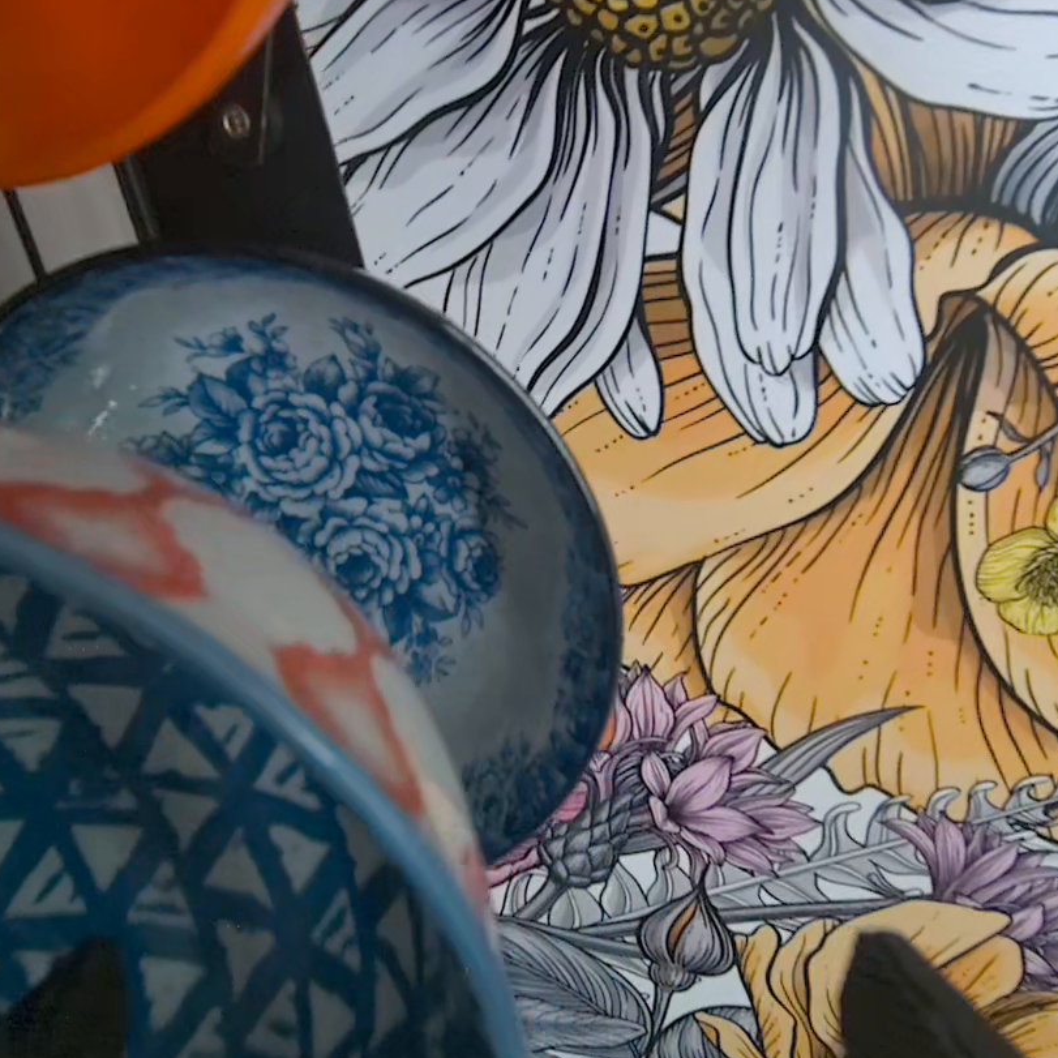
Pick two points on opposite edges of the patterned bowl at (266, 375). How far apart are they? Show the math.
Real span ≈ 10.2 cm
Edge pixels: (78, 268), (610, 705)
Span in pixels = √((610 − 78)² + (705 − 268)²) = 688 px
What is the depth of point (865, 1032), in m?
0.092
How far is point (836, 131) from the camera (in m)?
0.259
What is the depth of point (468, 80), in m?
0.279
